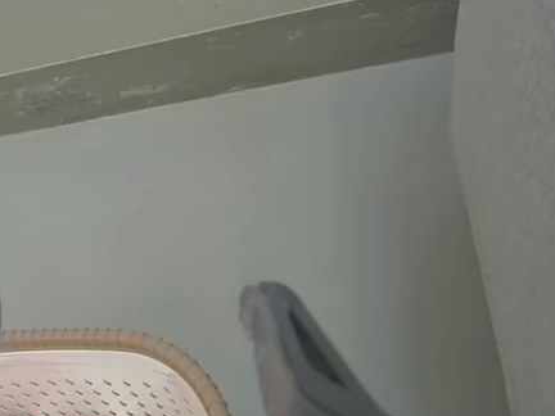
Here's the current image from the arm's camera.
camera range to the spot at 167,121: 60 centimeters
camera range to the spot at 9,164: 59 centimeters
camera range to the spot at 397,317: 46 centimeters
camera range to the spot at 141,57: 57 centimeters
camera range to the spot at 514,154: 29 centimeters
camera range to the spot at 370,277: 48 centimeters
